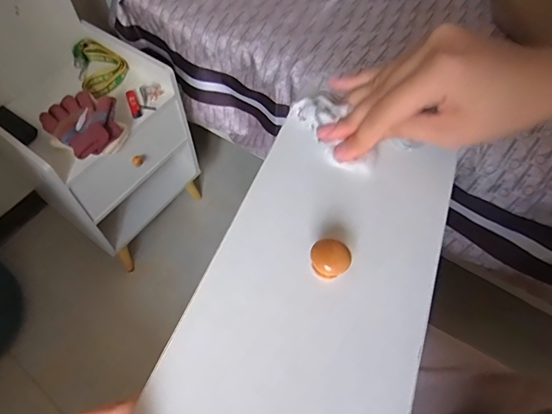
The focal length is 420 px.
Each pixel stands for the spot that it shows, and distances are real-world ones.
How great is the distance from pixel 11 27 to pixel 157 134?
344 millimetres

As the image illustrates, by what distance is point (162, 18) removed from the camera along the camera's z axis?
2.870 ft

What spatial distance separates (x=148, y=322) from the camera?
1.09 metres

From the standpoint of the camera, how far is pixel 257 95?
0.87 m

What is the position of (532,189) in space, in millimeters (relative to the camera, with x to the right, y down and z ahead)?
(382, -27, 645)

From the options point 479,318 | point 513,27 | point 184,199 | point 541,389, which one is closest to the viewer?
point 541,389

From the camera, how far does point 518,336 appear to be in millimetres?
992

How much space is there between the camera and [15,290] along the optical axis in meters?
0.98

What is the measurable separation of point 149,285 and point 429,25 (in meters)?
0.90

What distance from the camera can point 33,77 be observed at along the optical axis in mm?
866

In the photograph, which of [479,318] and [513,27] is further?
[479,318]

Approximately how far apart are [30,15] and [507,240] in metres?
0.99

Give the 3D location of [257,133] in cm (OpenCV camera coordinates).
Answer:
(-4.4, -17.4, 97.9)

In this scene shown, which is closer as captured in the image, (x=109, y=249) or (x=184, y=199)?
(x=109, y=249)

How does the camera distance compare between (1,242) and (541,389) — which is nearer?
(541,389)

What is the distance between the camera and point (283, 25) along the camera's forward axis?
0.81 metres

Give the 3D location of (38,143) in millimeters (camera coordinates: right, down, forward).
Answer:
(-496, -132, 843)

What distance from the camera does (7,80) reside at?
0.83 m

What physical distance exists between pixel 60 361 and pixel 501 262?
0.98 metres

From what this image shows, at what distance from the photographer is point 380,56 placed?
0.78 metres

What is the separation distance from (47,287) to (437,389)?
0.94 meters

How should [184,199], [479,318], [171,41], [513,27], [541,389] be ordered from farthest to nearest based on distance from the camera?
[184,199]
[479,318]
[171,41]
[513,27]
[541,389]

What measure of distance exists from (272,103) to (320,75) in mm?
126
